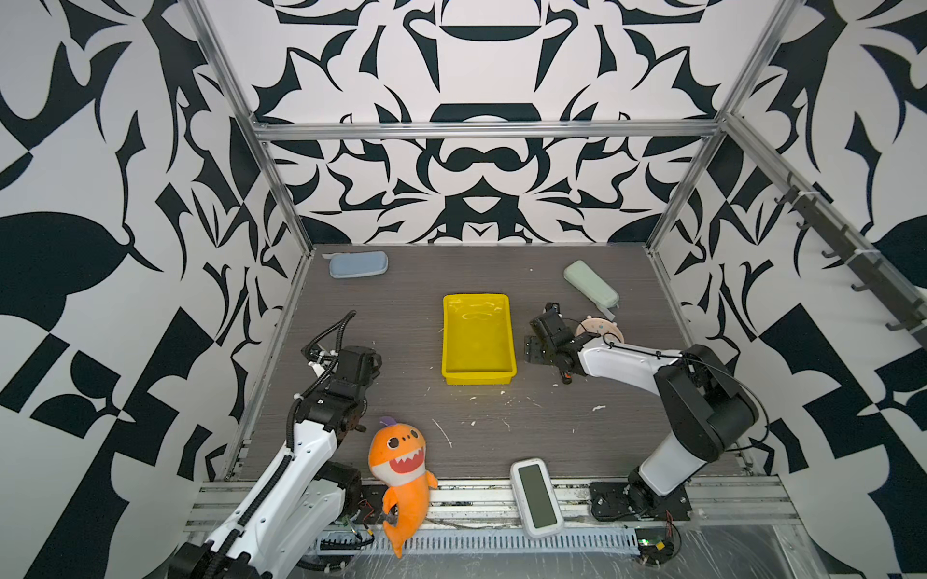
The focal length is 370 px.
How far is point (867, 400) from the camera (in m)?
0.608
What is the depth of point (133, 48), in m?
0.627
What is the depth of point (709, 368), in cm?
49.4
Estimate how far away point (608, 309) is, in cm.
104.3
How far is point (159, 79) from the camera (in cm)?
69.0
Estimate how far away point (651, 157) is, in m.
1.034
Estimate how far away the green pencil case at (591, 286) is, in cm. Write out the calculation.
Edges: (566, 263), (616, 308)
Physical span ~ 19.6 cm
Apparent span = sqrt((616 - 566)**2 + (308 - 263)**2) = 67 px
Distance from the camera = focal length * physical span / apparent span = 370 * 19.6 / 67 = 108.2 cm
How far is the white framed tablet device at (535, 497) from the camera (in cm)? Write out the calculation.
Edges: (515, 503), (555, 491)
Physical span ~ 8.3 cm
Apparent span = sqrt((555 - 515)**2 + (503 - 491)**2) = 42 px
Distance from the camera = focal length * physical span / apparent span = 370 * 8.3 / 42 = 73.1 cm
